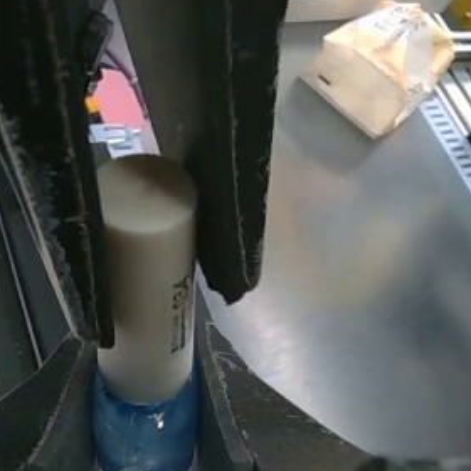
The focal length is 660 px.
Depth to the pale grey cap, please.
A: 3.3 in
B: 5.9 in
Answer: A
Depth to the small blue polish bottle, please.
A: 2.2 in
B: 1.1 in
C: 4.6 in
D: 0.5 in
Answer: C
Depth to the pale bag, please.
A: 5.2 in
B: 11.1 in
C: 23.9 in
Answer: C
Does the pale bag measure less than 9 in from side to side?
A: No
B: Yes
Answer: B
